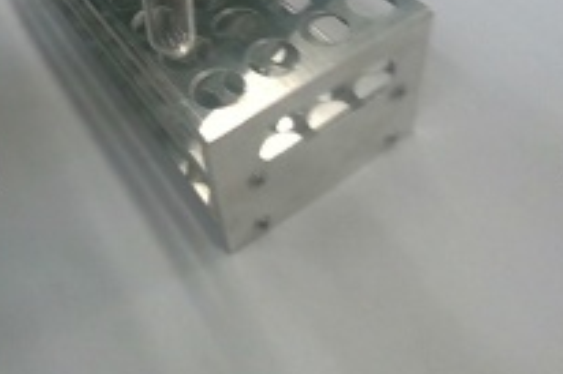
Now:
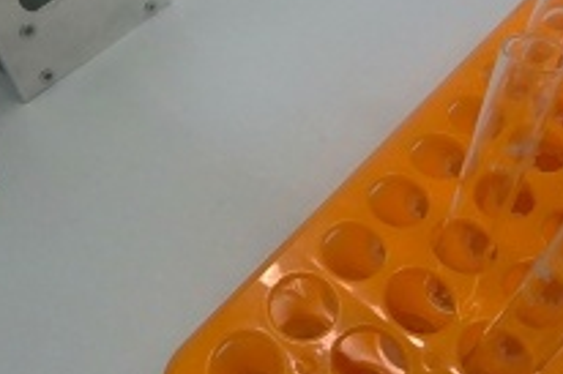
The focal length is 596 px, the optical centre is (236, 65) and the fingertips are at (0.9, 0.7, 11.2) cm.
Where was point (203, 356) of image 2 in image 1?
out of view
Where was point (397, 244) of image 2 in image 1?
out of view
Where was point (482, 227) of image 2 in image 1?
out of view
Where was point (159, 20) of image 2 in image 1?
[398, 154]
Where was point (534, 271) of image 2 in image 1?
out of view
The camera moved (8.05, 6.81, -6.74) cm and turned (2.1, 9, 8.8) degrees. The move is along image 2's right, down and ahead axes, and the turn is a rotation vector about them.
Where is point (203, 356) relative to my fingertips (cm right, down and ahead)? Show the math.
In image 1: out of view, so can't triangulate
Depth ≈ 15.6 cm
Right of the camera = (x - centre x) · depth / focal length = (203 - 236) · 15.6 / 596 = -0.9 cm
Down from the camera = (y - centre y) · depth / focal length = (356 - 65) · 15.6 / 596 = 7.6 cm
Offset = (right, down, depth) - fingertips = (-0.9, 7.6, 15.6) - (0.9, 0.7, 11.2) = (-1.8, 6.9, 4.4) cm
Would closing now pinch that exact spot? no
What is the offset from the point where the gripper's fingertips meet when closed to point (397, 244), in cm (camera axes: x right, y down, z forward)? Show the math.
In image 1: out of view, so can't triangulate
Depth ≈ 17.2 cm
Right of the camera = (x - centre x) · depth / focal length = (397 - 236) · 17.2 / 596 = 4.6 cm
Down from the camera = (y - centre y) · depth / focal length = (244 - 65) · 17.2 / 596 = 5.2 cm
Offset = (right, down, depth) - fingertips = (4.6, 5.2, 17.2) - (0.9, 0.7, 11.2) = (3.7, 4.5, 6.0) cm
Would closing now pinch that exact spot? no
